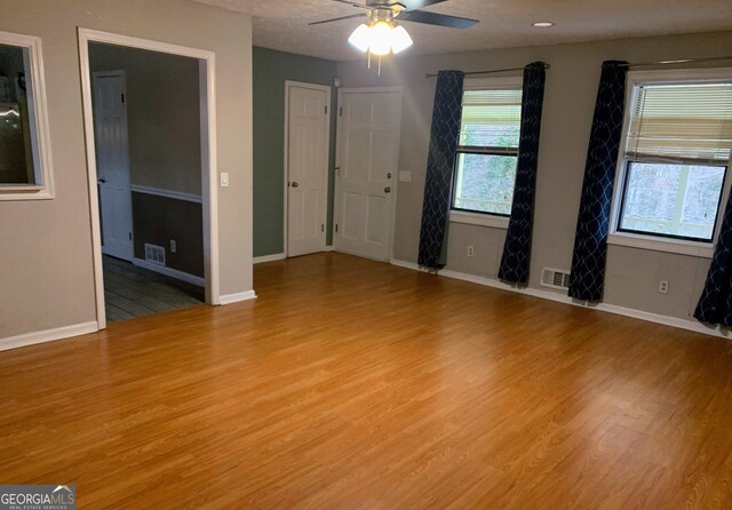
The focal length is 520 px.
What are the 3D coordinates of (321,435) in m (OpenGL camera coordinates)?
(-0.23, -0.93, -2.70)

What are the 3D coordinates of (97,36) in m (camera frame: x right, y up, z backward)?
(-1.83, 1.50, -3.55)

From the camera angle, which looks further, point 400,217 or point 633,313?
point 400,217

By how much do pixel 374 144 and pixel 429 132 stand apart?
818 mm

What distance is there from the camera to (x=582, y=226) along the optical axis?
4.90 metres

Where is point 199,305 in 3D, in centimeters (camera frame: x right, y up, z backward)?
(-148, -45, -463)

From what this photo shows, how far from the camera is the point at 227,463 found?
2420 millimetres

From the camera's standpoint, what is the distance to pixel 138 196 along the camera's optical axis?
5.70 metres

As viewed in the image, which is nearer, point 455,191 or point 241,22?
point 241,22

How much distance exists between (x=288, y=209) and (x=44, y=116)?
332cm

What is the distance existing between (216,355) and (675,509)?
9.12 ft

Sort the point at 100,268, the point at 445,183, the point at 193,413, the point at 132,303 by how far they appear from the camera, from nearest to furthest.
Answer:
the point at 193,413, the point at 100,268, the point at 132,303, the point at 445,183

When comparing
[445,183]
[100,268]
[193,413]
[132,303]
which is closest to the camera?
[193,413]

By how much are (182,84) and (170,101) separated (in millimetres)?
269

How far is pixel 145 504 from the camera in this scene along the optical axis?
2123 millimetres

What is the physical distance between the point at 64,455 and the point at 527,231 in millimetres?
4340

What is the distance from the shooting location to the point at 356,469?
7.97 ft

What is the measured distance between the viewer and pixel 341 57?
642cm

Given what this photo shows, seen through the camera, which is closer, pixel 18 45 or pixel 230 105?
pixel 18 45

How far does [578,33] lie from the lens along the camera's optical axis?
4.47m

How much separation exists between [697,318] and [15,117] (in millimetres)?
5511

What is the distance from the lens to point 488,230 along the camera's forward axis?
5.69 meters

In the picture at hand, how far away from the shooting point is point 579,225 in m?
4.93
